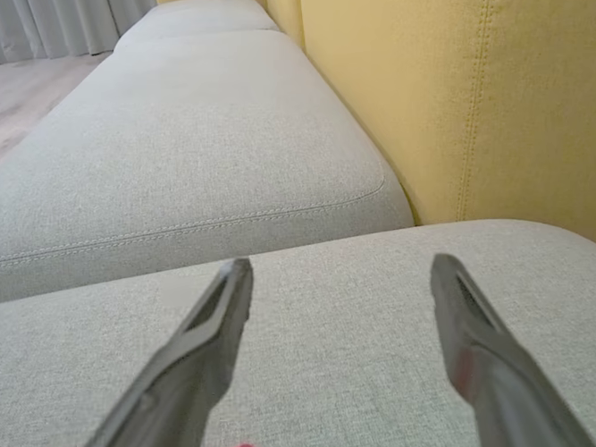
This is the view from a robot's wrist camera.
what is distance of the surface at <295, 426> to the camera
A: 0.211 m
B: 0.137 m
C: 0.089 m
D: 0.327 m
A: 0.211 m
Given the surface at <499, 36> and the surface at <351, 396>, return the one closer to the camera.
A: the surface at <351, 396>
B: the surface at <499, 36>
A: the surface at <351, 396>
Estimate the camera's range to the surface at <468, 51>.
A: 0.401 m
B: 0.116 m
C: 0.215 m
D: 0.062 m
A: 0.401 m
